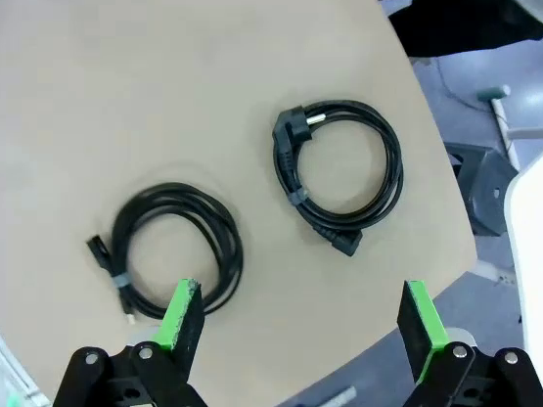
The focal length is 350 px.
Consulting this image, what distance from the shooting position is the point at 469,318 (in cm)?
160.6

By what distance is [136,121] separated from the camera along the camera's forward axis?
12.99 inches

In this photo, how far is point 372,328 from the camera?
0.419m

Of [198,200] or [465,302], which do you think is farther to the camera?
[465,302]

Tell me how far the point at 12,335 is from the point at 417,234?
0.510 metres

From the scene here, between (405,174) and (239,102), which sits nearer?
(239,102)

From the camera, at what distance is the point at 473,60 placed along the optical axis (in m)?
1.463

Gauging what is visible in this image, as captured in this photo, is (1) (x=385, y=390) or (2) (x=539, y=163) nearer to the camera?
(2) (x=539, y=163)

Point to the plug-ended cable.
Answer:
(292, 189)

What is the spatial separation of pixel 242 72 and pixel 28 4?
0.267 meters

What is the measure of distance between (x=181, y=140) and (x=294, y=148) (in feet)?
0.375

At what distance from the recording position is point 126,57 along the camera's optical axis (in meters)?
0.321

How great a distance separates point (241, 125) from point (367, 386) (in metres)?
1.564

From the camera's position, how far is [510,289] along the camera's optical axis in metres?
1.676

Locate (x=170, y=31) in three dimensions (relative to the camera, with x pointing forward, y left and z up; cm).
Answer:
(32.9, 10.7, 17.8)

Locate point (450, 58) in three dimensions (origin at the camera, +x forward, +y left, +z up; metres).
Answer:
(1.428, -0.842, 0.692)

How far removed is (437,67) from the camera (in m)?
1.413

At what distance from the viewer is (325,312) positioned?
1.309ft
